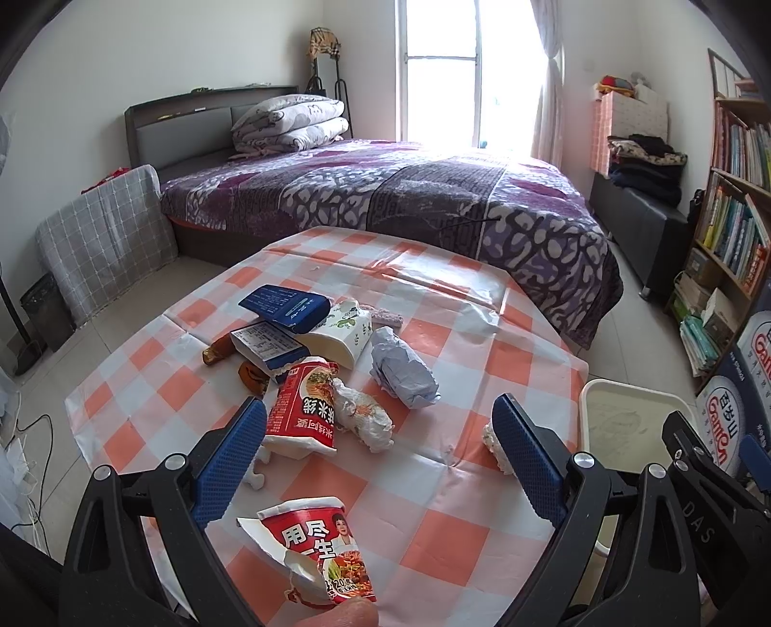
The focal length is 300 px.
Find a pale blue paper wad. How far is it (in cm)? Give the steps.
Position in the image: (403, 374)
Edge pixels: (371, 342), (433, 404)
Size in the image = sqrt((433 - 371)^2 + (404 - 342)^2) = 88 px
True size ≈ 8.6 cm
Distance = focal length * true size / size in the image = 300 * 8.6 / 88 = 29.3 cm
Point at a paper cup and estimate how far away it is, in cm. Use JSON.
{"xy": [342, 333], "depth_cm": 31.8}
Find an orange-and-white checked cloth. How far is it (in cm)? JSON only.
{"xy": [434, 497], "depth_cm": 21.4}
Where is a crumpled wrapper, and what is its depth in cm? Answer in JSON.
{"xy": [364, 420], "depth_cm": 24.7}
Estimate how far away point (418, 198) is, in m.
0.61
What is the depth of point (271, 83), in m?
1.67
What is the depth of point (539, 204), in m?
0.58
